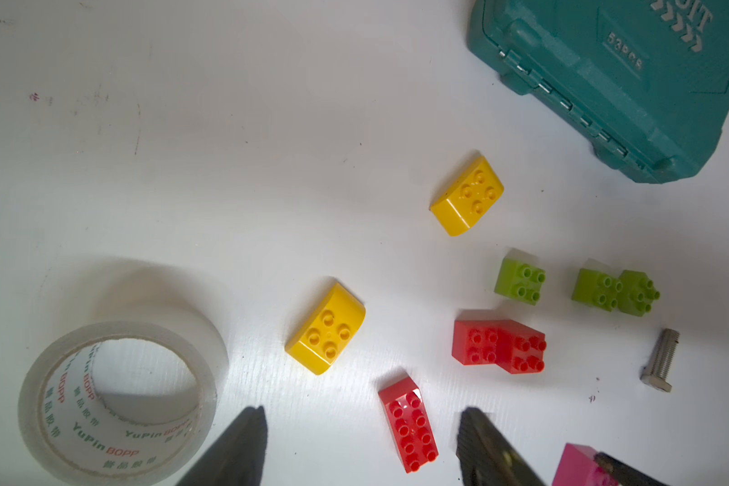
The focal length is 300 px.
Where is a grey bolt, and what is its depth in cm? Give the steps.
Location: (660, 359)
Edges: (654, 387), (671, 329)
Size in the image = sqrt((671 - 654)**2 + (387 - 329)**2) = 60 px
True size ~ 6.4 cm
Depth = focal length * true size / size in the image = 300 * 6.4 / 60 = 32.0 cm
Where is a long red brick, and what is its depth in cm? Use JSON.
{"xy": [409, 430], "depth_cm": 24.5}
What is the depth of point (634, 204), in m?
0.32
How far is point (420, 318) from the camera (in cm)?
26.4
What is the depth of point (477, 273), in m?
0.28
